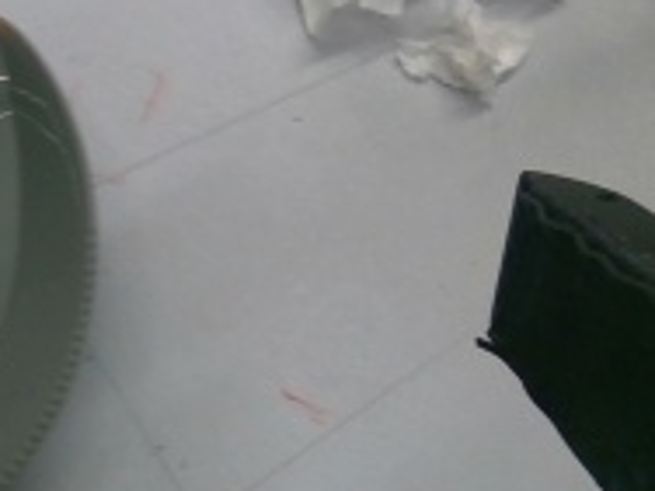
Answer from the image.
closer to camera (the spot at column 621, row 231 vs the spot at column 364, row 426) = spot at column 621, row 231
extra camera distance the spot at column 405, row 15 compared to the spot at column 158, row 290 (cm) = 7.8
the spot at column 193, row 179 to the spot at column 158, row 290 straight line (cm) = 3.7
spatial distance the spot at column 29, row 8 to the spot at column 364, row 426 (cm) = 16.0
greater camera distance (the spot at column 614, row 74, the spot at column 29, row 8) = spot at column 614, row 74
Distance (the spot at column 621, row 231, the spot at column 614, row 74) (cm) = 22.1
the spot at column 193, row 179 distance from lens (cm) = 21.9
